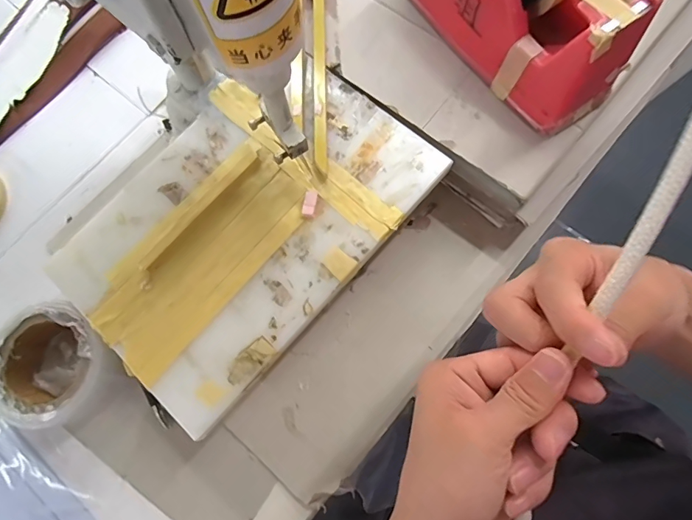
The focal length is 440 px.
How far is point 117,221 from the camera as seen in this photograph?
0.365 metres

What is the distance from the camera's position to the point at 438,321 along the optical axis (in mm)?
400

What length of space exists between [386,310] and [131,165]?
11.82 inches

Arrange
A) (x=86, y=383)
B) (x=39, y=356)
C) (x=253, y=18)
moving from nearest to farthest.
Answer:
(x=253, y=18), (x=86, y=383), (x=39, y=356)

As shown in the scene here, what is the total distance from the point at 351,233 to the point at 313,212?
0.036m

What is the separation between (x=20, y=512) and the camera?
356 millimetres

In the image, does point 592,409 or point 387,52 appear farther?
point 592,409

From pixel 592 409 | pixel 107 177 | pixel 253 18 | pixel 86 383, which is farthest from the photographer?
pixel 592 409

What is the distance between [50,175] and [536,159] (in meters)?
0.475

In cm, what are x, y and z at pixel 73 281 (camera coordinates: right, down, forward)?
(-22.6, 1.8, 35.4)

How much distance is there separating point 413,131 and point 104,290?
0.945ft

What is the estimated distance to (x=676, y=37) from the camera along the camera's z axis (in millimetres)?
435

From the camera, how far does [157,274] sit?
13.73 inches

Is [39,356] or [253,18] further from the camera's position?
[39,356]

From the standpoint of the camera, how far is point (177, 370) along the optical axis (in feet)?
1.097

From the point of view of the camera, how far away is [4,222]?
1.428ft

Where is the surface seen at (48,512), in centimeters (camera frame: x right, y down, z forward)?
(-24.9, 21.2, 35.8)

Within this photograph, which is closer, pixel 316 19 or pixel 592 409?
pixel 316 19

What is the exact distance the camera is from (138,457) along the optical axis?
0.371 meters

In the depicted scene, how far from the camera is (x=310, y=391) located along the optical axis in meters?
0.384

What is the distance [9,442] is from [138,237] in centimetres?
21.7

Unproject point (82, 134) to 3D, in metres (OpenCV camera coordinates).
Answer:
(-0.282, -0.134, 0.459)

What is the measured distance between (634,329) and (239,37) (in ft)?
0.800
